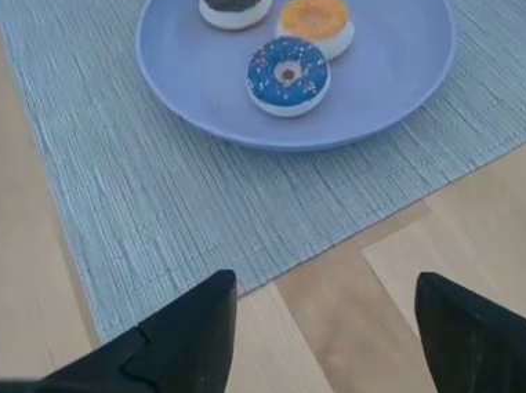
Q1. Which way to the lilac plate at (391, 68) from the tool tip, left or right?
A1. right

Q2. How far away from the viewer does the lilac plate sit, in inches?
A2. 11.4 in

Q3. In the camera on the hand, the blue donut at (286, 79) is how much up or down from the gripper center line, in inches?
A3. 1.7 in up

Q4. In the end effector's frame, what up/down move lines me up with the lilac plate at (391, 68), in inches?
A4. 2.0 in up

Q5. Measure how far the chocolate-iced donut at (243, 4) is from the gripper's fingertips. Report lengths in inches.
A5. 10.0 in

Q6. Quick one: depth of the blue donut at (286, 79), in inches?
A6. 10.3 in

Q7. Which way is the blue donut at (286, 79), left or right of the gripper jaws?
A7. left

